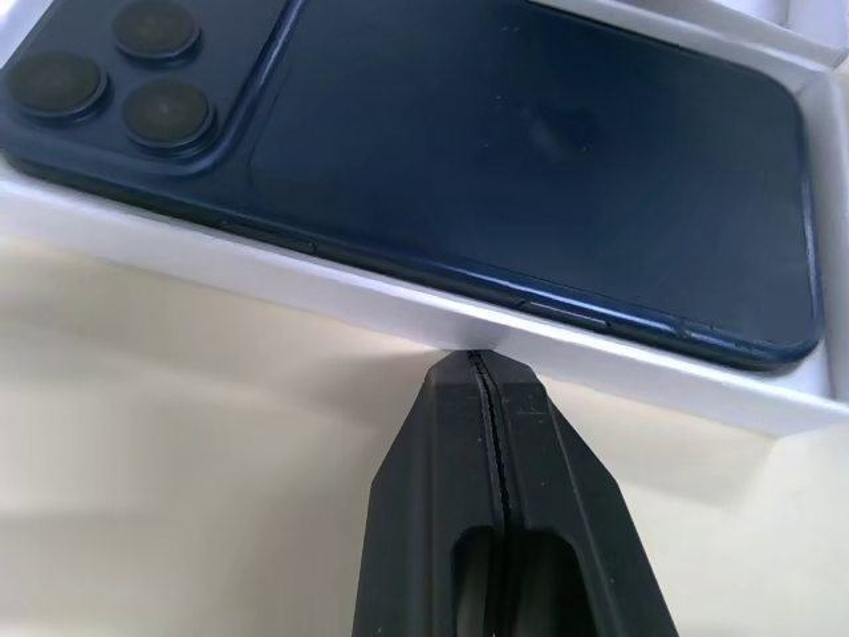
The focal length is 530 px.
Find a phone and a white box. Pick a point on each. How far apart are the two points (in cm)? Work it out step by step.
Phone: at (523, 155), depth ≈ 9.9 cm
White box: at (805, 398), depth ≈ 9.2 cm
Gap across the image ≈ 6.7 cm
Depth gap = 9.9 − 9.2 = 0.7 cm
Total distance = √(gap across the image² + depth gap²) = √(6.7² + 0.7²) = 6.7 cm
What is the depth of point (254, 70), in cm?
9.6
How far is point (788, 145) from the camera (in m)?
0.11
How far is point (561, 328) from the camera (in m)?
0.09
